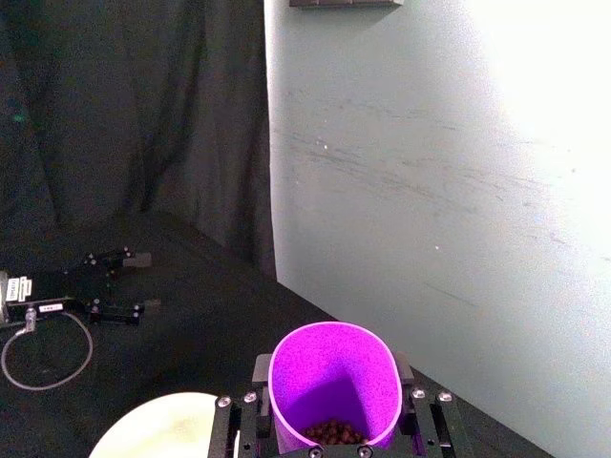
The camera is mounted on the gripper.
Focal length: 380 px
So how far away from us is the spot at (572, 224) in this picture? Answer: 0.583 metres
closer one? the spot at (554, 158) / the spot at (263, 44) Answer: the spot at (554, 158)
Please report the distance between the lens and the spot at (54, 320). Answer: 0.545 metres
